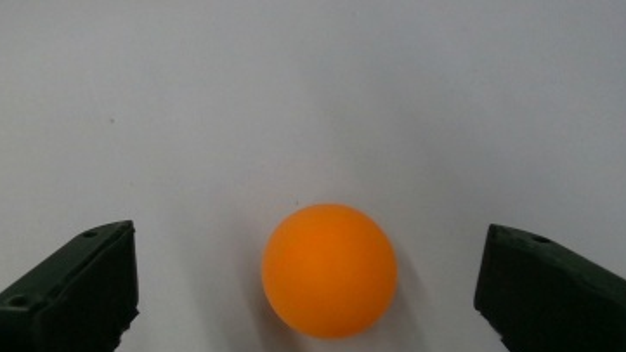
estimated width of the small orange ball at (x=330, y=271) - 4.0cm
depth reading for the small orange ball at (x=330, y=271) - 10.2cm
